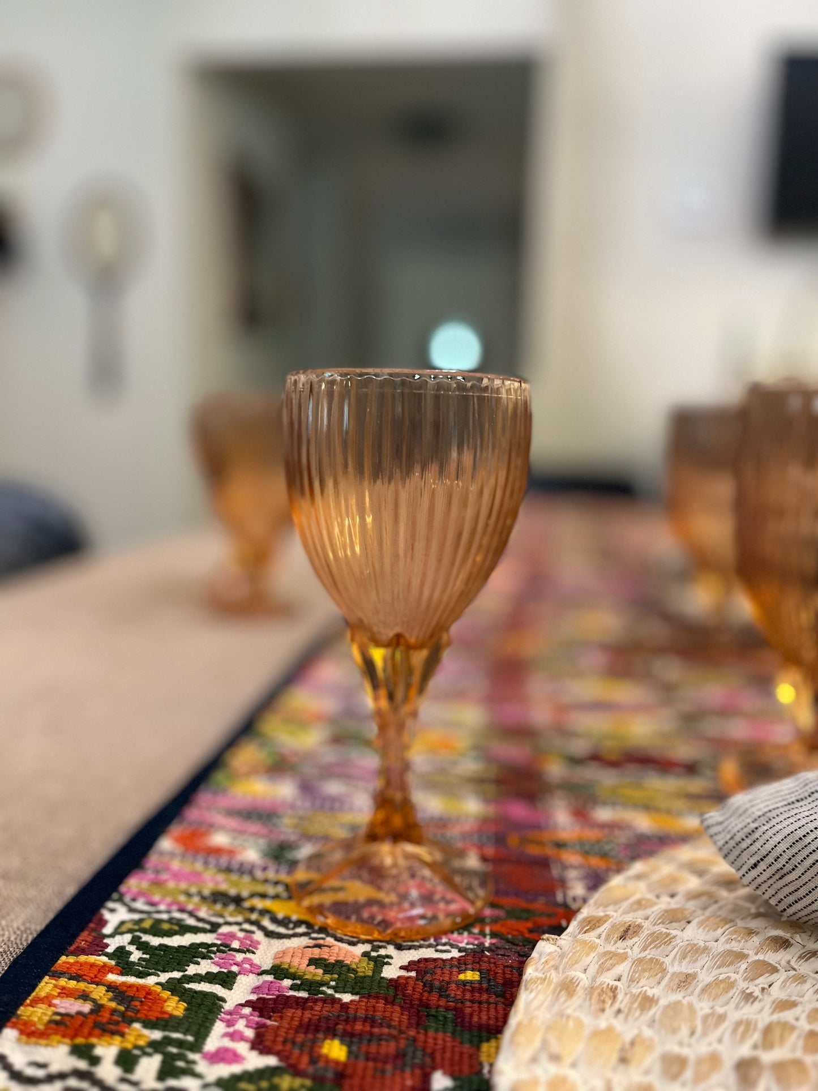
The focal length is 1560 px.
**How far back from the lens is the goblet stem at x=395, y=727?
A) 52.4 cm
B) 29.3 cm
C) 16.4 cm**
A

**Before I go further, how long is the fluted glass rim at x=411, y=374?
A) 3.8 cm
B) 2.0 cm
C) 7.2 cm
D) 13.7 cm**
C

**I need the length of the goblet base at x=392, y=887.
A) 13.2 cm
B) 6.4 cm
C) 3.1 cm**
B

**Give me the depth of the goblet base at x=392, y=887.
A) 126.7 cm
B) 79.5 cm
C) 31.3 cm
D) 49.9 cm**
D

